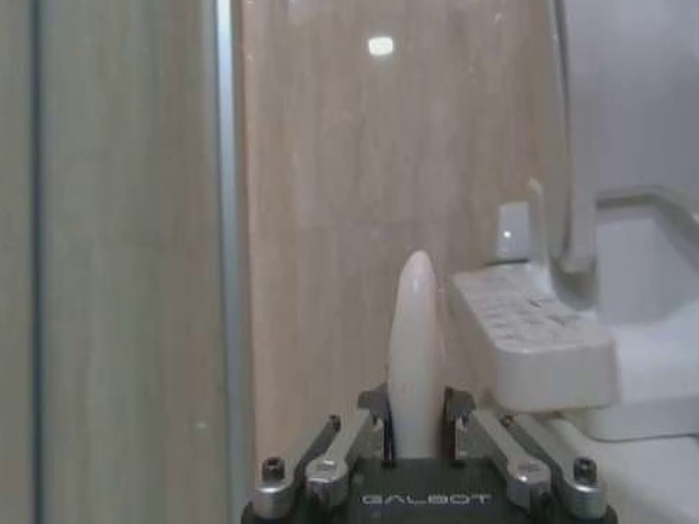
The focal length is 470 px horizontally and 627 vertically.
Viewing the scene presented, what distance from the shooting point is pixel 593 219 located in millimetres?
384

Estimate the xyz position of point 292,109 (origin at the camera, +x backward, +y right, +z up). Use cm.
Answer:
(-73.8, -8.8, 17.9)

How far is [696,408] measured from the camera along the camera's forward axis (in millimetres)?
328

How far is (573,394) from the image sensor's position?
0.744ft

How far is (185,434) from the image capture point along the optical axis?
0.65 meters

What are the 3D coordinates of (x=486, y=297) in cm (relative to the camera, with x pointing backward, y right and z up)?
(-37.6, 11.3, -2.2)

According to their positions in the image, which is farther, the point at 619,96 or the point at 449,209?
the point at 449,209

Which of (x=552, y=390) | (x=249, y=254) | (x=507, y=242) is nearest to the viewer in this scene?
(x=552, y=390)

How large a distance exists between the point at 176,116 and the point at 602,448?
0.67 m

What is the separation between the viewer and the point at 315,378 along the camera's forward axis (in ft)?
2.21

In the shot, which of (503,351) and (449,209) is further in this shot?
(449,209)

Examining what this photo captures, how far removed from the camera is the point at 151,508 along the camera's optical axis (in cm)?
66.8

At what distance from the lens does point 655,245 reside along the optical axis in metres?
0.38

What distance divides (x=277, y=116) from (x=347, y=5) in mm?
180

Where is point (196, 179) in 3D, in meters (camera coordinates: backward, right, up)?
(-0.713, -0.225, 0.092)

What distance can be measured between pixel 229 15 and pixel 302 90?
0.15 meters

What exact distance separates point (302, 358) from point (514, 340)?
46.2 centimetres

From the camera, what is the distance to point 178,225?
69.5 cm

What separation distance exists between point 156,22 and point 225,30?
0.13 metres

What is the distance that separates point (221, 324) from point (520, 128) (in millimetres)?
505

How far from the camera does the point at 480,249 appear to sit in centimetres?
67.6

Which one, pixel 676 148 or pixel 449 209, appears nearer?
pixel 676 148

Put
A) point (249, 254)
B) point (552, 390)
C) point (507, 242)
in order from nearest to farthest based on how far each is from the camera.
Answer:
point (552, 390), point (507, 242), point (249, 254)
